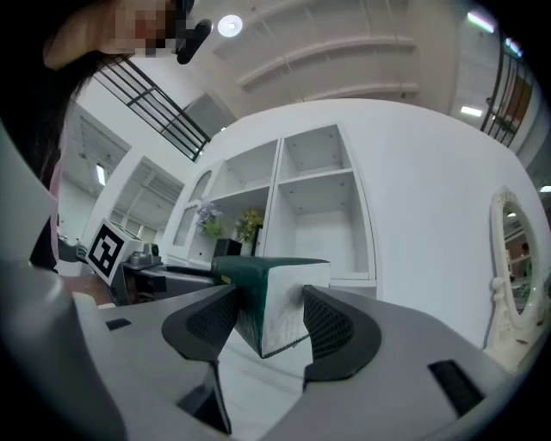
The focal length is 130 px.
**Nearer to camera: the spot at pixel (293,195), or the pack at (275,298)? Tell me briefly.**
Looks like the pack at (275,298).

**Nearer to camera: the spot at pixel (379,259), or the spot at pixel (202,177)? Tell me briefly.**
Looks like the spot at pixel (379,259).

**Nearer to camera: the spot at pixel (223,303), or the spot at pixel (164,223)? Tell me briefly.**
Looks like the spot at pixel (223,303).

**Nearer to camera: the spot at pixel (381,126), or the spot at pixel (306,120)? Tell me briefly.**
Looks like the spot at pixel (381,126).

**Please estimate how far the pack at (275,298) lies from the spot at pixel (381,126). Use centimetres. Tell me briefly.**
About 121.7 cm.

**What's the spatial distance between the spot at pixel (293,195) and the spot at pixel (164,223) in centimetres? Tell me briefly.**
Roughly 586.2 cm in a straight line.

